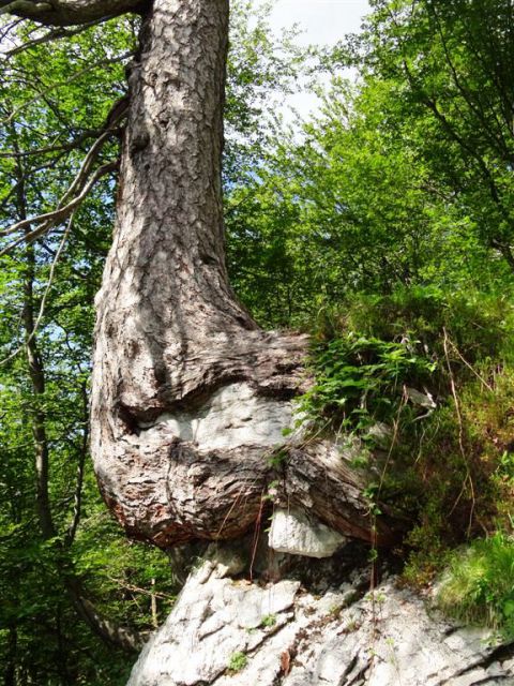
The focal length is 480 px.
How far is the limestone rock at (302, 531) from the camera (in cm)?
203.9
